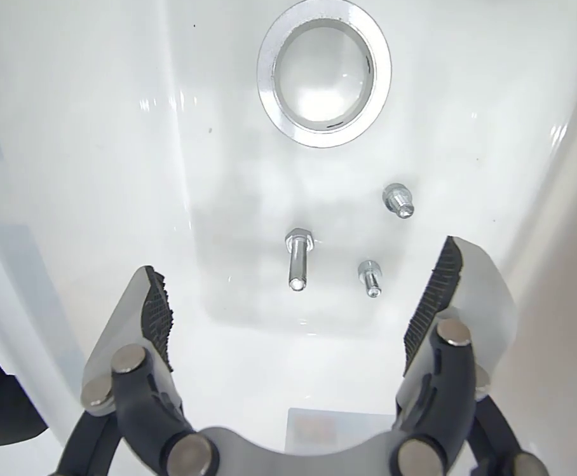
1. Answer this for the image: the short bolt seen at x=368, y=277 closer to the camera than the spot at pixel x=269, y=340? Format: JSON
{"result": true}
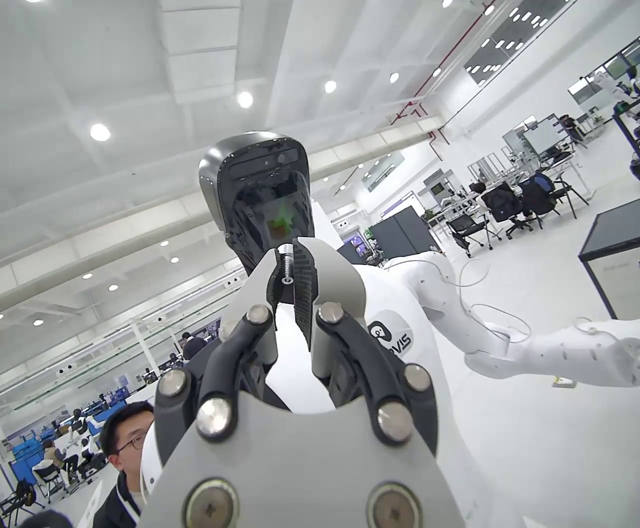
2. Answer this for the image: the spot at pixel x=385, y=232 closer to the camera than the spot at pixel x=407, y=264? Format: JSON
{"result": false}
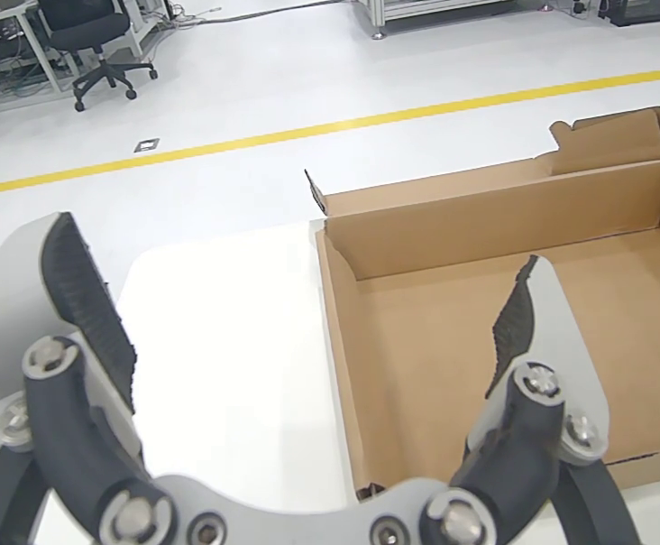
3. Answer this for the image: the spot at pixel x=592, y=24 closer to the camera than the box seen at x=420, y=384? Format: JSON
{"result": false}
